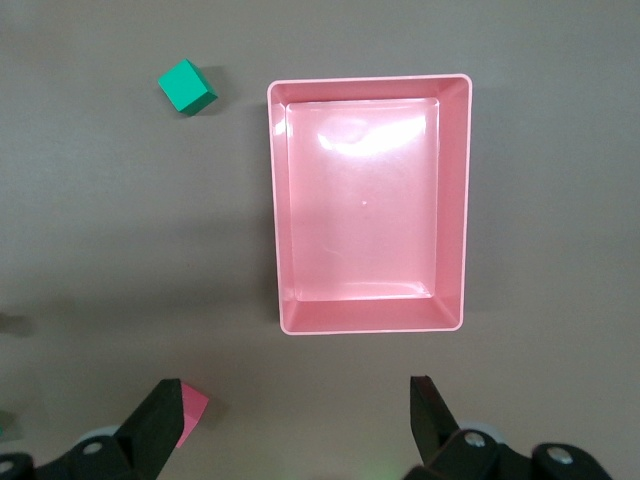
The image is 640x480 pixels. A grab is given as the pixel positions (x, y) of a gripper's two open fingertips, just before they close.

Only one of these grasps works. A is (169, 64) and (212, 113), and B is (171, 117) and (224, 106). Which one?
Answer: A

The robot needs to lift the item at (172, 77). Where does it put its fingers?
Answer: [[170, 104], [211, 74]]

